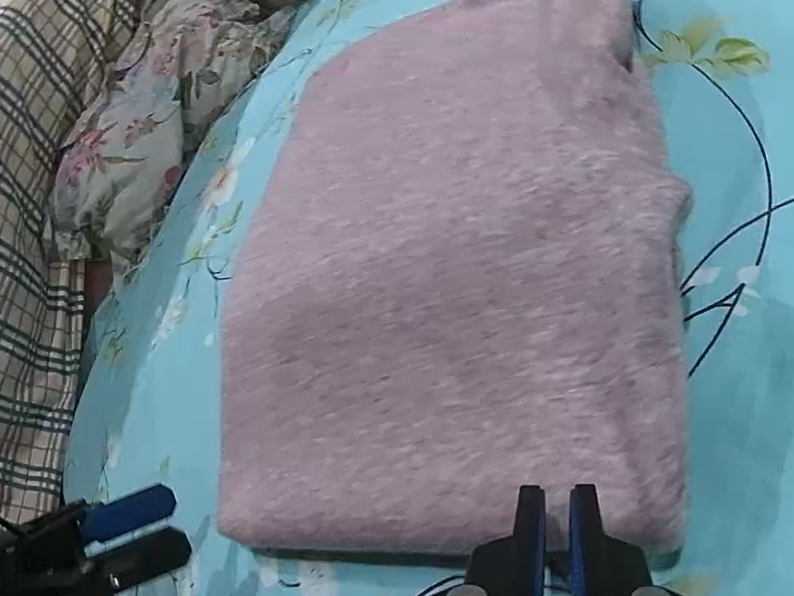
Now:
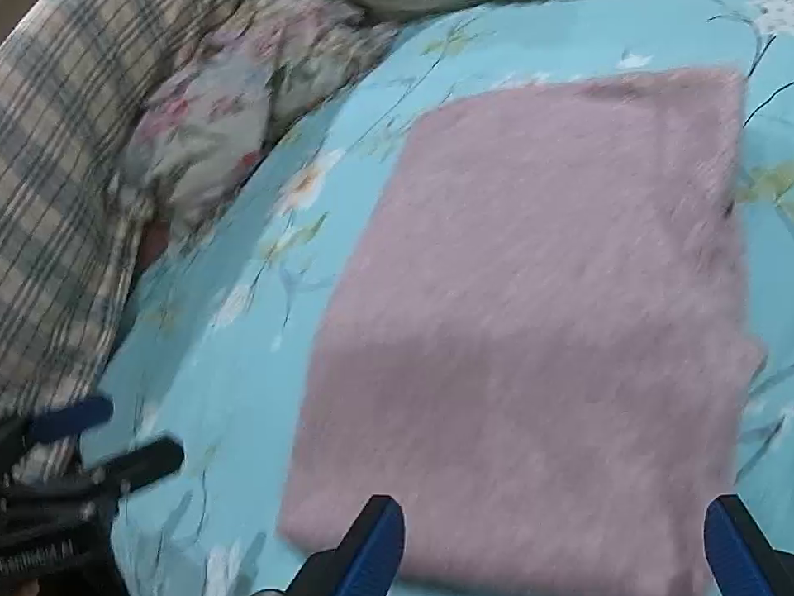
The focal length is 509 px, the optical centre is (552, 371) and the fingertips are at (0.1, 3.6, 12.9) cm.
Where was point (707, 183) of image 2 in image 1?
[591, 37]
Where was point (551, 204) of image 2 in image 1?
[433, 111]
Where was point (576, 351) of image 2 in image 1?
[469, 248]
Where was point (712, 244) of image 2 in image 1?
[605, 92]
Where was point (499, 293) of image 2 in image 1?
[384, 213]
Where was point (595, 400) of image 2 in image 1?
[499, 298]
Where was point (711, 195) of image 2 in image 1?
[598, 46]
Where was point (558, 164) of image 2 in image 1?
[441, 74]
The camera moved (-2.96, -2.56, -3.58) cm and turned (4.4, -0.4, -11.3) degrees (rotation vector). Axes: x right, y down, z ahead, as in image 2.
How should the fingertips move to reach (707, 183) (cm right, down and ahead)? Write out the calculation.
In image 1: (591, 37)
Lens distortion: too large to triangulate
Depth ≈ 22.9 cm
Right of the camera ≈ 7.6 cm
Down from the camera ≈ -9.2 cm
From the fingertips = (right, down, depth) − fingertips = (7.6, -9.2, 22.9) − (0.1, 3.6, 12.9) = (7.5, -12.8, 10.0) cm
Is that point where the fingertips would close? no
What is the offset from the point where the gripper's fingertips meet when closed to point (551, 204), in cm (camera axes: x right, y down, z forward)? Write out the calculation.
In image 1: (433, 111)
Lens distortion: too large to triangulate
Depth ≈ 25.4 cm
Right of the camera ≈ 0.0 cm
Down from the camera ≈ -8.7 cm
From the fingertips = (right, down, depth) − fingertips = (0.0, -8.7, 25.4) − (0.1, 3.6, 12.9) = (-0.1, -12.3, 12.5) cm
Is that point where the fingertips would close? no
